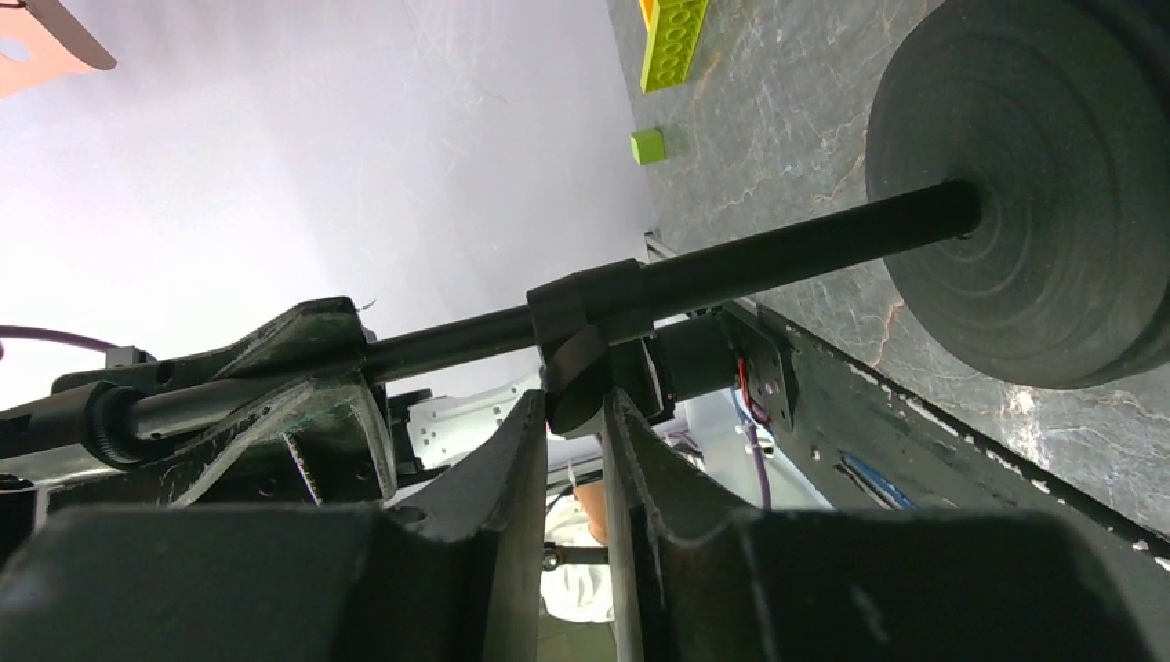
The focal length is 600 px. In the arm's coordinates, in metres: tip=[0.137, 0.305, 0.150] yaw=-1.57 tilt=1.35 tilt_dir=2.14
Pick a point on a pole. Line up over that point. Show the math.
Pole: at (773, 262)
Going straight down, the gripper lands at: (1051, 268)
Offset right in the image: about -0.021 m
Offset up in the image: about -0.006 m
Image right, in the arm's axes = (cos(yaw), sin(yaw)) = (cos(-1.57), sin(-1.57)) = (0.001, -1.000)
Image up, in the arm's axes = (-sin(yaw), cos(yaw)) = (1.000, 0.001)
Move = offset right * image right + offset up * image up = -0.021 * (0.001, -1.000) + (-0.006) * (1.000, 0.001) = (-0.006, 0.021) m
Target = tip + move = (0.137, 0.305) + (-0.006, 0.021) = (0.131, 0.326) m
Length of the move = sqrt((-0.006)^2 + 0.021^2) = 0.022 m
Already lined up (within 0.02 m)? 0.022 >= 0.02, so no
